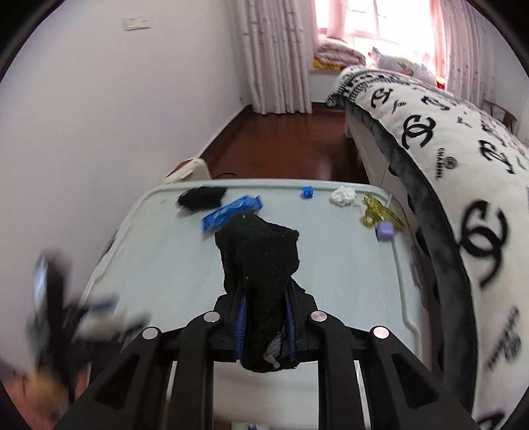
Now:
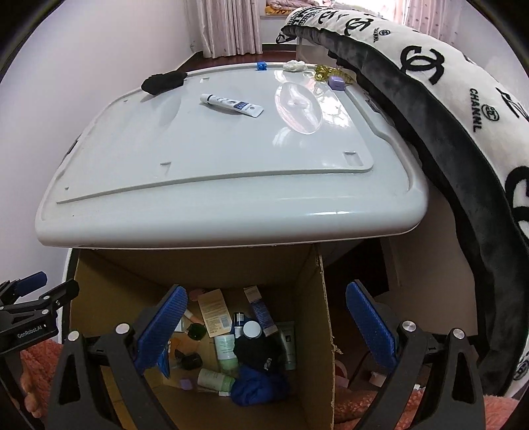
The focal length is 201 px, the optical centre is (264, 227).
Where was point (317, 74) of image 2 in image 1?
[367, 217]
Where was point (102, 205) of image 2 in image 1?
hidden
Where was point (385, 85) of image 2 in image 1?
[435, 255]
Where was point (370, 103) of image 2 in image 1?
[413, 269]
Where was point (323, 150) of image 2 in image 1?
hidden
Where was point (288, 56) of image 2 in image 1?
[337, 117]
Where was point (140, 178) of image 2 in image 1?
hidden
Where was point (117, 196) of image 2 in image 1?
hidden
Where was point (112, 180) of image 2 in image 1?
hidden
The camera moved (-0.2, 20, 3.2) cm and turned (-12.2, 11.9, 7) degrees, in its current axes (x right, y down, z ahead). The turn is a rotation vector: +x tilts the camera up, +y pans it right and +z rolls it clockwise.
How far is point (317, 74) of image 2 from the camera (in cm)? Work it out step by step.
In image 1: (367, 217)
Lens distortion: too large to triangulate
Estimated depth: about 31.7 cm
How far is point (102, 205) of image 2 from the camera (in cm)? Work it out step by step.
In image 1: hidden, so can't triangulate
Estimated depth: about 19.3 cm
